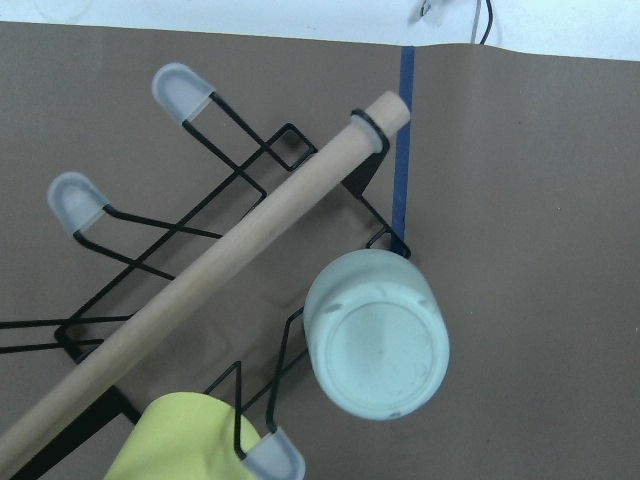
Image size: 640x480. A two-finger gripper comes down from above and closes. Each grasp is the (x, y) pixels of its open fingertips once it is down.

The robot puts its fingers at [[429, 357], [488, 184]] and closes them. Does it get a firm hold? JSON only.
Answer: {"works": false, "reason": "finger_hits_object"}

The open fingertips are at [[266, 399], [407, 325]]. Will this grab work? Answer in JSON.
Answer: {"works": false, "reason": "finger_hits_object"}

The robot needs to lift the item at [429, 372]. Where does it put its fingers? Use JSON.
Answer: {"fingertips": [[286, 327], [456, 328]]}

